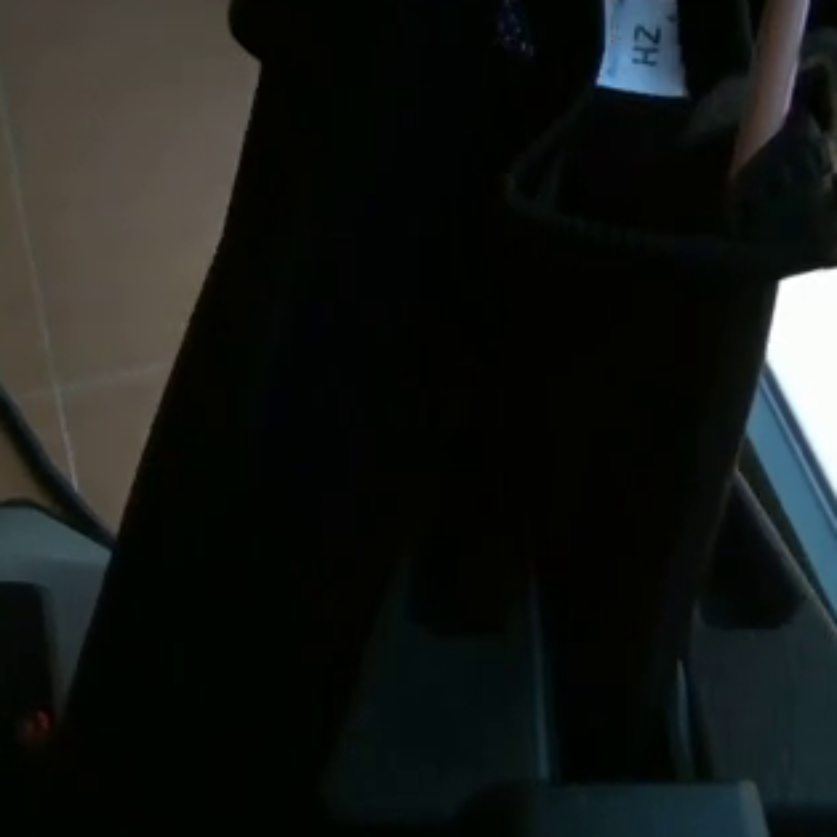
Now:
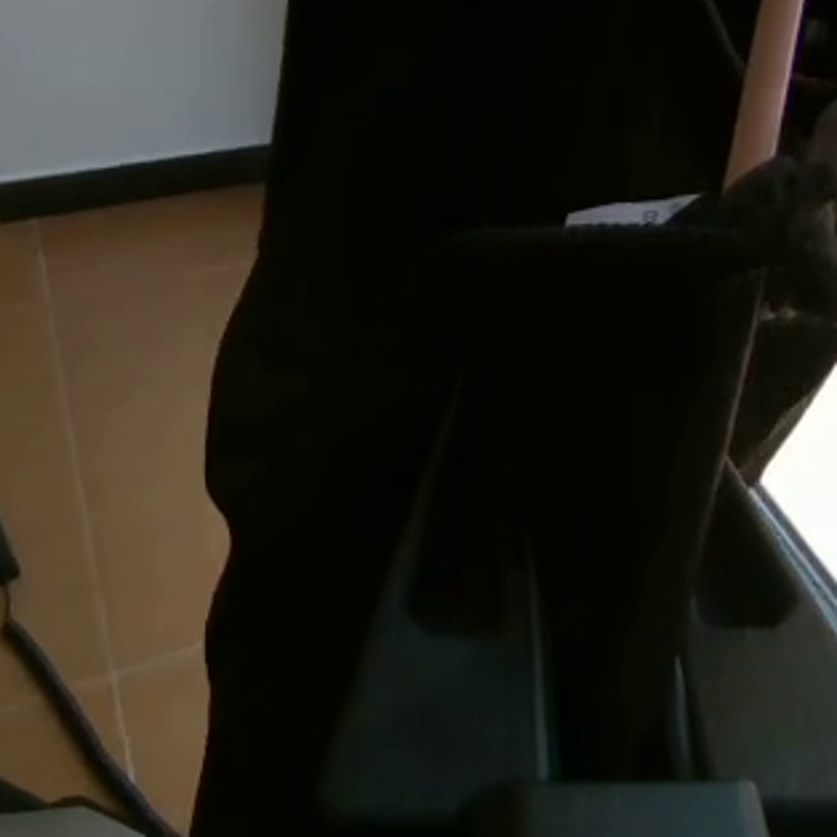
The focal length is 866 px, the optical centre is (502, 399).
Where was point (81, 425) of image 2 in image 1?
[19, 123]
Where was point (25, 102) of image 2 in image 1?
out of view
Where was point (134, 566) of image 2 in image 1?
[79, 282]
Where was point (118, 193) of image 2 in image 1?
out of view
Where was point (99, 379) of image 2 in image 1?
[39, 75]
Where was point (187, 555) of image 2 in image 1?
[135, 278]
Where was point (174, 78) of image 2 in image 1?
out of view
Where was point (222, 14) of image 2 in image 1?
out of view
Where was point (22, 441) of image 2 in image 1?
out of view
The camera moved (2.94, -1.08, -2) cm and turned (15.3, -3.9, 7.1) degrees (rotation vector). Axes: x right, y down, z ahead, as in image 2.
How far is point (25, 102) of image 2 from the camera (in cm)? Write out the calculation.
Same point in image 1: out of view, so can't triangulate
Estimated depth ≈ 164.3 cm
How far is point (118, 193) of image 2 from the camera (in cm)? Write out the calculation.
Same point in image 1: out of view, so can't triangulate
Estimated depth ≈ 180.7 cm
